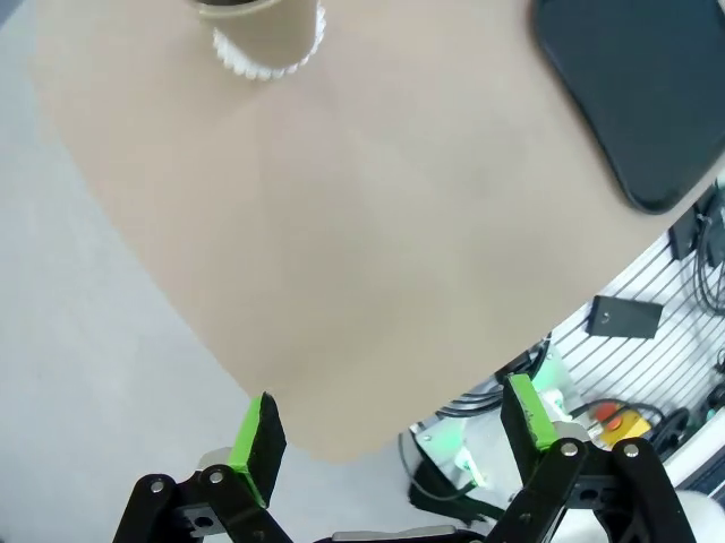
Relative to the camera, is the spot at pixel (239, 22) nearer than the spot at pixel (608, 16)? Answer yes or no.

yes

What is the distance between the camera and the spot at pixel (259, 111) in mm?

326 millimeters

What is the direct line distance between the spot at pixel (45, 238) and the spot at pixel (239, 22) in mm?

1458 millimeters

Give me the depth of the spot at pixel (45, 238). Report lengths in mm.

1162 millimeters

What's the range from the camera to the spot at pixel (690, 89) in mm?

336 millimeters

